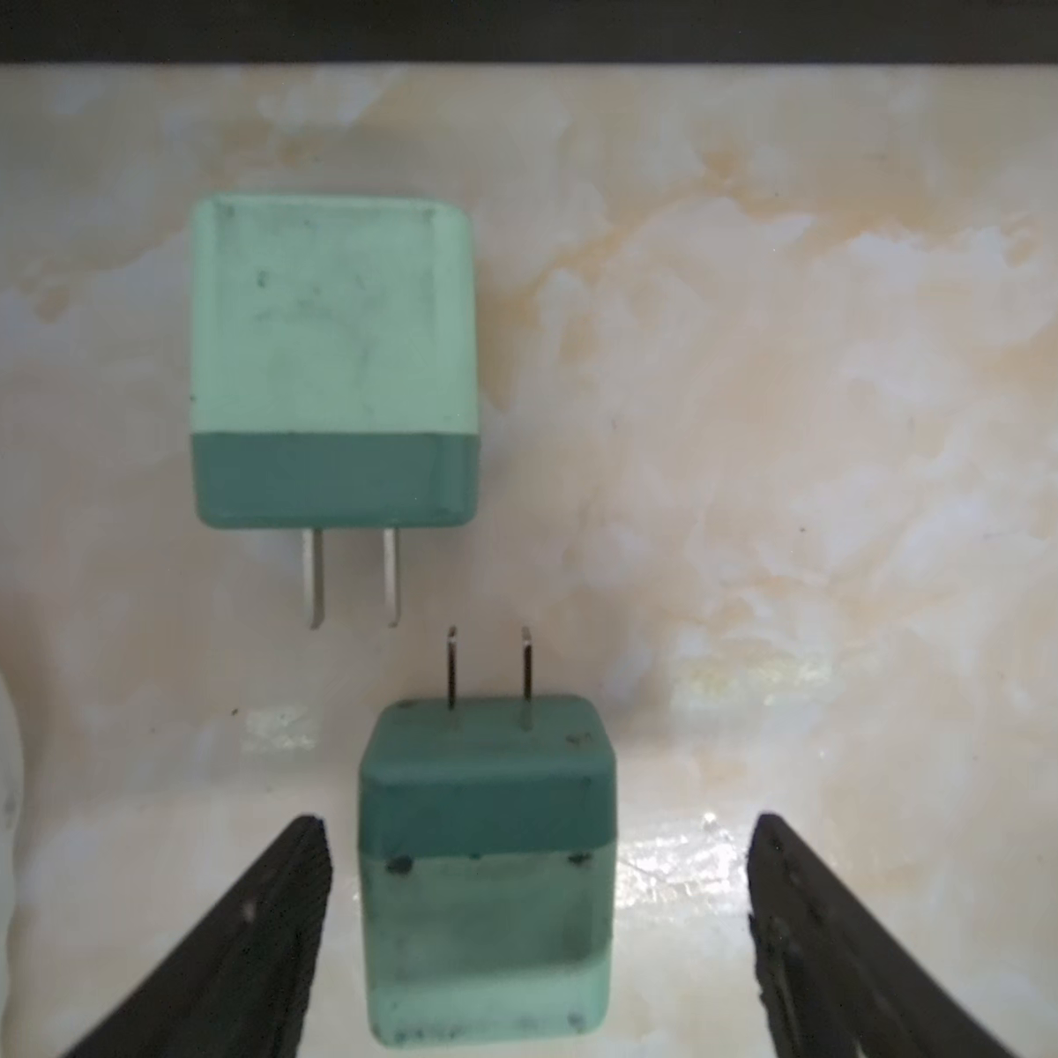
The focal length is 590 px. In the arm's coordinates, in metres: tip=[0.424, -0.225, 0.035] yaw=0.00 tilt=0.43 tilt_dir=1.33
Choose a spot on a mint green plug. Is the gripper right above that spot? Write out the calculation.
Mint green plug: pixel (487, 870)
Where the gripper would land: (544, 854)
Error right in the image ≈ -0.009 m
Error up in the image ≈ -0.001 m
Image right, in the arm's axes = (cos(yaw), sin(yaw)) = (cos(0.00), sin(0.00)) = (1.000, 0.000)
Image up, in the arm's axes = (-sin(yaw), cos(yaw)) = (0.000, 1.000)
Move = error right × image right + error up × image up = -0.009 × (1.000, 0.000) + (-0.001) × (0.000, 1.000) = (-0.009, -0.001) m
New position = tip + move = (0.424, -0.225) + (-0.009, -0.001) = (0.415, -0.226) m
Distance to move = √((-0.009)² + (-0.001)²) = 0.009 m
Lined up (within 0.02 m)? 0.009 < 0.02, so yes
